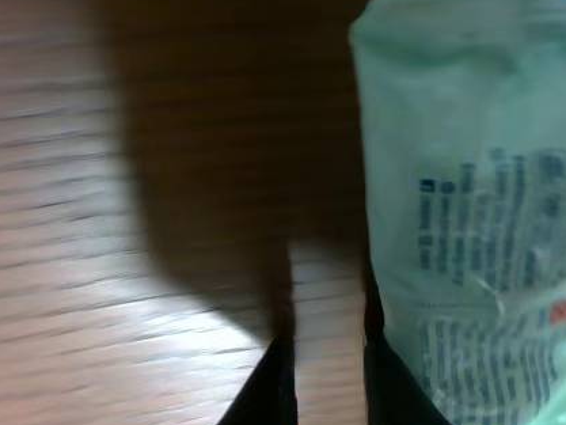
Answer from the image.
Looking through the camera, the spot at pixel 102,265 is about 84 mm away.
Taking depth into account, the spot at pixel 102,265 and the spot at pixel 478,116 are 72 mm apart.
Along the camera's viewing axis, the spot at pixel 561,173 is 76 mm out.
